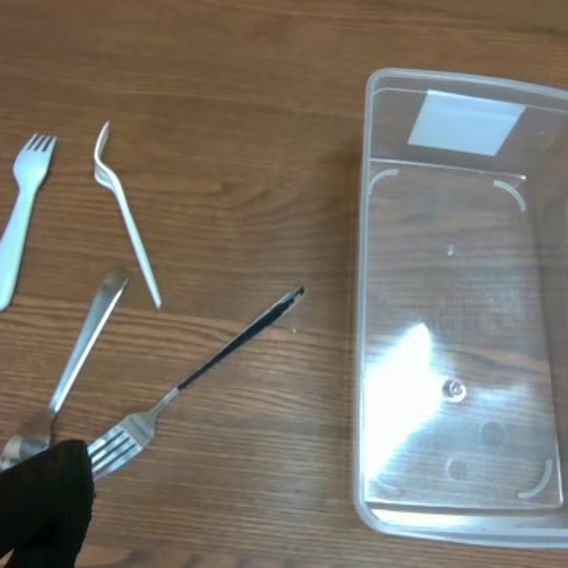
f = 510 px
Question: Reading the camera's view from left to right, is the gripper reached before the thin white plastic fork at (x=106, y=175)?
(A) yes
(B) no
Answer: B

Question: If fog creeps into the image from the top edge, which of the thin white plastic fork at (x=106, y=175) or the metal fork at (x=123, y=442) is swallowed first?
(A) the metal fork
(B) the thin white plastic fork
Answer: B

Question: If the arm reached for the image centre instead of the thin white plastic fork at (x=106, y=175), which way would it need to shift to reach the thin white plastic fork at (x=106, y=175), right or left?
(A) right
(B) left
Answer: B

